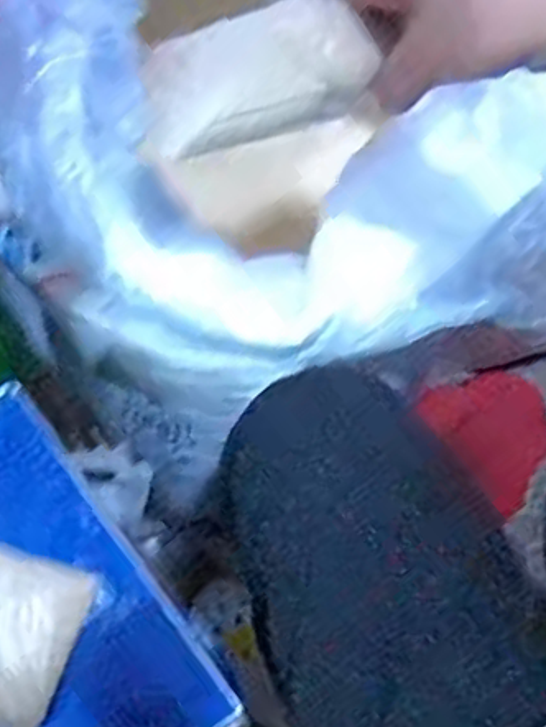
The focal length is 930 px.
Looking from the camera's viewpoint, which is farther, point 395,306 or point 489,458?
point 489,458

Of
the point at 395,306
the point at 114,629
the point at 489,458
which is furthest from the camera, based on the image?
the point at 489,458

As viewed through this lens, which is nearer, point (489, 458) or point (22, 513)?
point (22, 513)

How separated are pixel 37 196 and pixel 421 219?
0.231m

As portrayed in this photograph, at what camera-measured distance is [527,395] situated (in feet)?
3.161

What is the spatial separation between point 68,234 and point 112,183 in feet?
0.133

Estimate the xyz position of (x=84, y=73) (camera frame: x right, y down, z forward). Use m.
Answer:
(-0.109, -0.163, 0.562)

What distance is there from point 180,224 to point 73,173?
0.221ft

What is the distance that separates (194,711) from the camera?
1.532 feet

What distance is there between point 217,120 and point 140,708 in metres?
0.291

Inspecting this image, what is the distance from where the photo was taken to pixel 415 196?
0.579m

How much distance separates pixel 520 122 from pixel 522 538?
47.6cm

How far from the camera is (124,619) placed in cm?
47.1

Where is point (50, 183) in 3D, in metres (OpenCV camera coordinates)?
(-0.133, -0.104, 0.571)

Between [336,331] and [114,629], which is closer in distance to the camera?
[114,629]

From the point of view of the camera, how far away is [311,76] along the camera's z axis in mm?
442

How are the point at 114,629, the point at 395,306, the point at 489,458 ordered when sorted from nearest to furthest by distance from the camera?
the point at 114,629 < the point at 395,306 < the point at 489,458

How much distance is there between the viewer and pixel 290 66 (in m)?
0.437

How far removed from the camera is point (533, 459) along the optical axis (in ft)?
3.202

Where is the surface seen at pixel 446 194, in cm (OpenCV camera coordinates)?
(10.4, -9.8, 58.5)

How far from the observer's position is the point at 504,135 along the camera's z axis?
606mm

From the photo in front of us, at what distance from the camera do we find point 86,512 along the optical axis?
1.612ft

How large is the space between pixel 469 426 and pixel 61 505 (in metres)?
0.585
